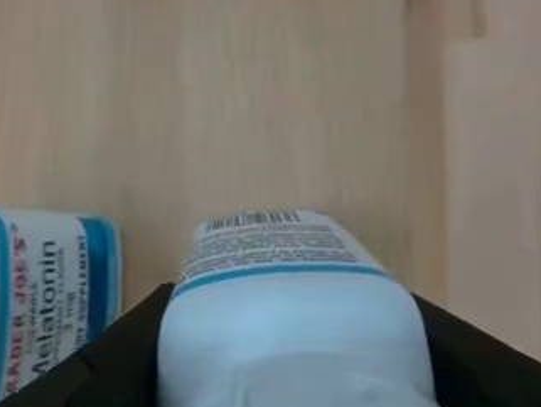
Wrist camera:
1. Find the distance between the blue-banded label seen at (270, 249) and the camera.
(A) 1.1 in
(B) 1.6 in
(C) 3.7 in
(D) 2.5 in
C
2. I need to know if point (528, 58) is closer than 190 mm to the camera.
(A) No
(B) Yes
A
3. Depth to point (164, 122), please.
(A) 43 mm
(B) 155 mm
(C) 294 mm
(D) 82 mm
B
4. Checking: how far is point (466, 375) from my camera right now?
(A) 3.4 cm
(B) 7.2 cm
B
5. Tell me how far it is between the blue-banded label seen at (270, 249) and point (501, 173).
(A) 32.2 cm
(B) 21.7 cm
B
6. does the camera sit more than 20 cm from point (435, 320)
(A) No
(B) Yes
A
